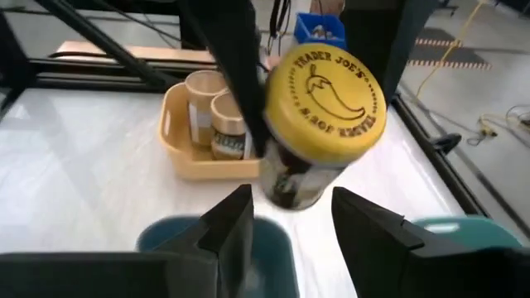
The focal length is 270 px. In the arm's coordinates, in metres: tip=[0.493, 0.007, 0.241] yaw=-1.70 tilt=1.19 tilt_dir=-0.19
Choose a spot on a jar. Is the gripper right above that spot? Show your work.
Jar: at (325, 114)
Going straight down, the gripper lands at: (294, 195)
Offset right in the picture ≈ 0.002 m
Offset up in the picture ≈ 0.003 m
Picture right, in the arm's axes = (cos(yaw), sin(yaw)) = (cos(-1.70), sin(-1.70)) = (-0.129, -0.992)
Picture up, in the arm's axes = (-sin(yaw), cos(yaw)) = (0.992, -0.129)
Move = offset right * picture right + offset up * picture up = 0.002 * (-0.129, -0.992) + 0.003 * (0.992, -0.129) = (0.003, -0.002) m
New position = tip + move = (0.493, 0.007) + (0.003, -0.002) = (0.496, 0.005) m
Distance to move = sqrt(0.003^2 + (-0.002)^2) = 0.004 m
Lined up (within 0.02 m)? 0.004 < 0.02, so yes
